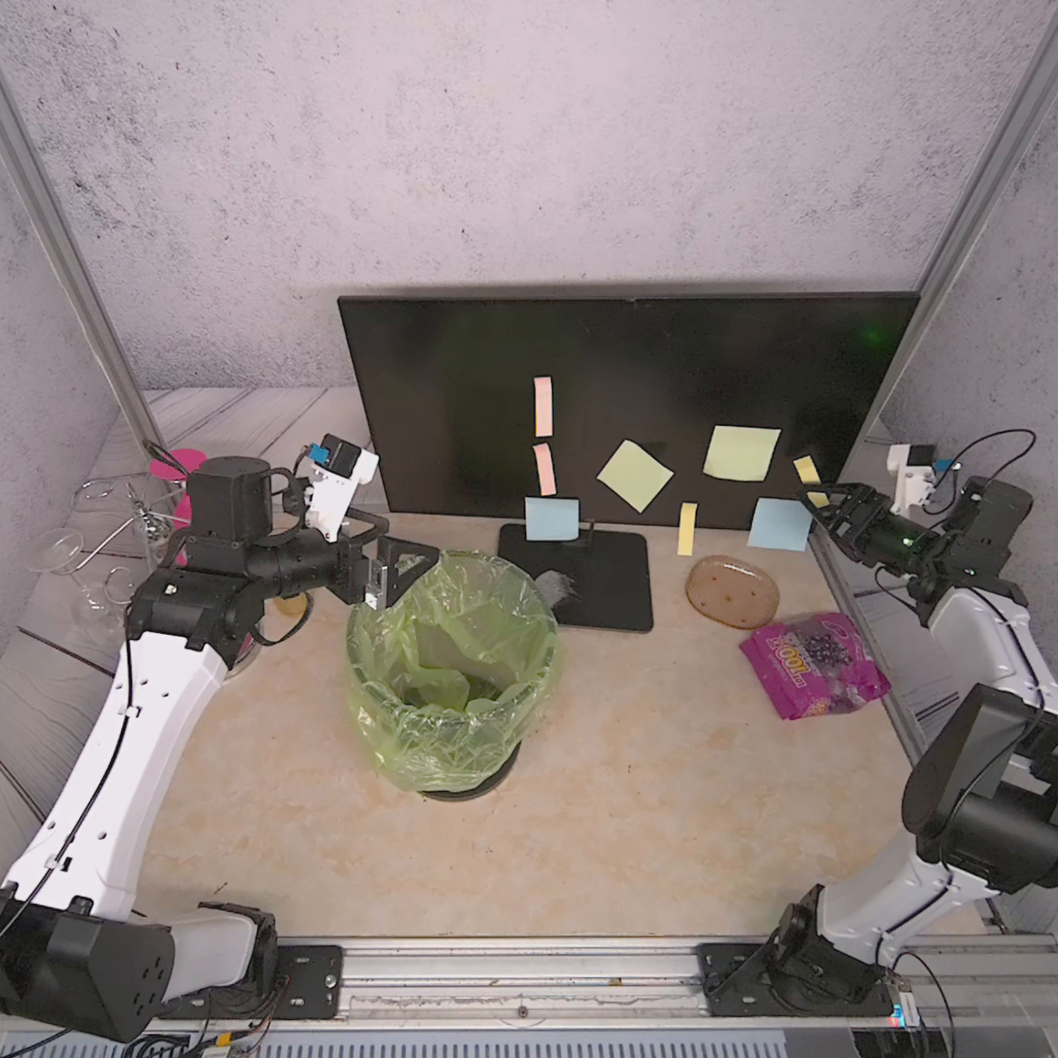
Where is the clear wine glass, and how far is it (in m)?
(61, 548), 0.803 m
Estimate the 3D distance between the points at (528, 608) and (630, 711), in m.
0.300
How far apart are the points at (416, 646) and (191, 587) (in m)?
0.389
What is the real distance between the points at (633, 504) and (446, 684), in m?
0.358
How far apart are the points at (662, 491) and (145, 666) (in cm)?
64.1
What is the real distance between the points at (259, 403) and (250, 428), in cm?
5.7
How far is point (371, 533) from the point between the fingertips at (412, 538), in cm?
5.2
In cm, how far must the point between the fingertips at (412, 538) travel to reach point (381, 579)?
10.5
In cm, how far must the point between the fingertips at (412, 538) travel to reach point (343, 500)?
10.8
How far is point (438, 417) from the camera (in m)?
1.176
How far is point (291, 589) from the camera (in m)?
0.598
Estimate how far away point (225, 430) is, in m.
1.147
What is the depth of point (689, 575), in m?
1.115
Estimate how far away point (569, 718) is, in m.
0.966
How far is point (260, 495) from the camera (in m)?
0.550
